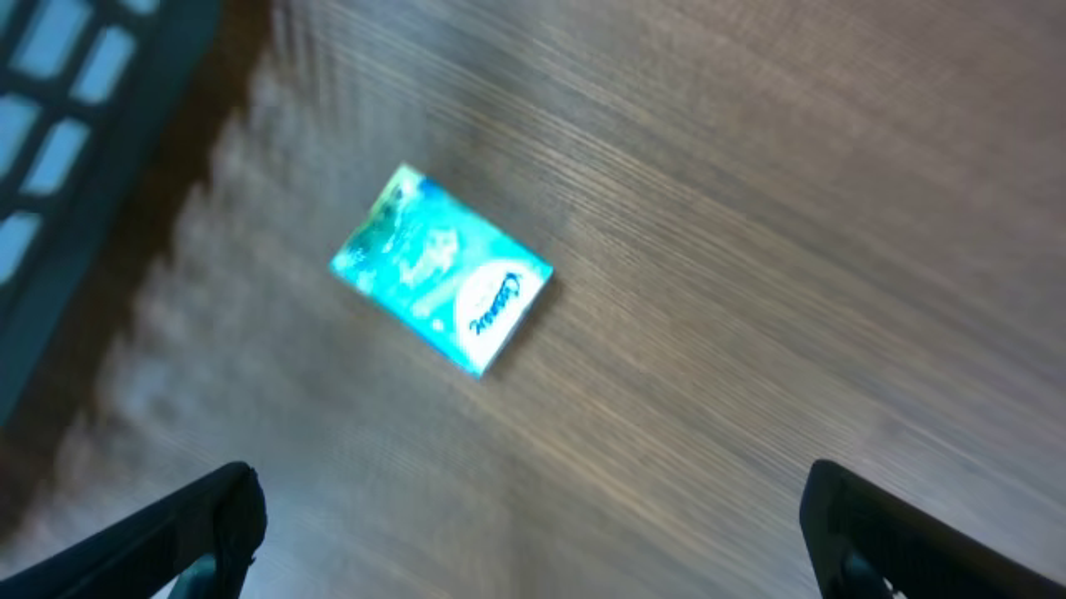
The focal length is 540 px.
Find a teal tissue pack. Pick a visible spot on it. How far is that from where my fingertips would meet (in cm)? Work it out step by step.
Where the fingertips would meet: pixel (528, 492), depth ≈ 9.5 cm
Teal tissue pack: pixel (442, 290), depth ≈ 20.9 cm
Ahead = object depth - fingertip depth = 20.9 - 9.5 = 11.4 cm
Right of the fingertips ≈ -3.4 cm
Down from the fingertips ≈ -3.8 cm
Distance = sqrt(ahead^2 + right^2 + down^2) = sqrt(11.4^2 + (-3.4)^2 + (-3.8)^2) = 12.5 cm
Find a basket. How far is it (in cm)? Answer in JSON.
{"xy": [84, 100], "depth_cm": 18.7}
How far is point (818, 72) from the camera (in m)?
0.237
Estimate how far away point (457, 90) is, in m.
0.238
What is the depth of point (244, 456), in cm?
23.3
